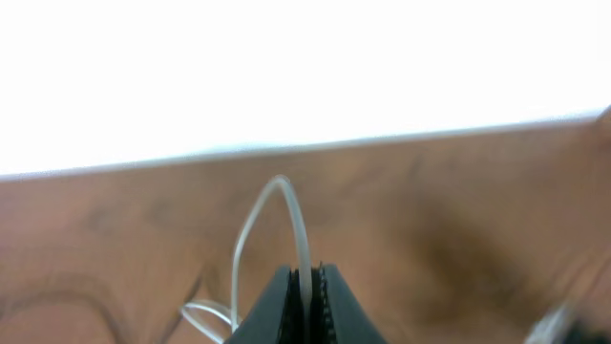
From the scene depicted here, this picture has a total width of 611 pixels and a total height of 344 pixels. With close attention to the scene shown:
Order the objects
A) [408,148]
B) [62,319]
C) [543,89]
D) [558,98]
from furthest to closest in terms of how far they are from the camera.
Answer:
[558,98]
[543,89]
[408,148]
[62,319]

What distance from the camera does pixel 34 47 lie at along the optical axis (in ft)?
1.15

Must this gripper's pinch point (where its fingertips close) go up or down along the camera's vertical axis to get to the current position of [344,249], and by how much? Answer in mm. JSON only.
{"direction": "down", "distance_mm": 82}

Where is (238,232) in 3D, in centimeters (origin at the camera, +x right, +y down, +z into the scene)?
(-10.3, 8.8, 45.7)

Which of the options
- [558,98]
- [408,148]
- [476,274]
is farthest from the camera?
[558,98]

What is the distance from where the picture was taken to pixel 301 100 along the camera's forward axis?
0.51 m

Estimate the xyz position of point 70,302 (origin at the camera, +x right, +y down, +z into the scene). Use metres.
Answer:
(-0.296, 0.161, 0.381)

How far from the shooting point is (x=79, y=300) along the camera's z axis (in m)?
0.38

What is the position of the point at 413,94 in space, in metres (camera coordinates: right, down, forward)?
(0.192, -0.142, 0.560)

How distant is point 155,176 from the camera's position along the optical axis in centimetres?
48.8

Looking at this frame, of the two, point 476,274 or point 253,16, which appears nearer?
point 253,16

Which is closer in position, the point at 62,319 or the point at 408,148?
the point at 62,319

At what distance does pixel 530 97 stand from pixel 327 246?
1.807 feet

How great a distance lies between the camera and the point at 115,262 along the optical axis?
0.41m

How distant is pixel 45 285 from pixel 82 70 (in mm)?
276

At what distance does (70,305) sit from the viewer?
14.95 inches

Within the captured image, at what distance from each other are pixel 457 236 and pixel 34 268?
1.990 feet

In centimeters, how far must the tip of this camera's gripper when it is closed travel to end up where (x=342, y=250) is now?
38.1

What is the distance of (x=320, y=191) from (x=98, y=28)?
363mm

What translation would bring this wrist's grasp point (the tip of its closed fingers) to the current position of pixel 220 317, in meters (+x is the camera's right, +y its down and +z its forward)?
(-0.111, 0.152, 0.299)

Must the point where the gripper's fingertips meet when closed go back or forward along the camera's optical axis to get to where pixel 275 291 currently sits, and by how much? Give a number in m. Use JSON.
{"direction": "back", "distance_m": 0.021}

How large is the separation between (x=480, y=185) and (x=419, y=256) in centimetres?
19.9

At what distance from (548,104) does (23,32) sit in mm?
922

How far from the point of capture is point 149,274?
411 millimetres

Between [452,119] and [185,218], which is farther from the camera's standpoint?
[452,119]

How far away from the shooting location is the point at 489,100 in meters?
0.63

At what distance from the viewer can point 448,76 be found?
1.777 ft
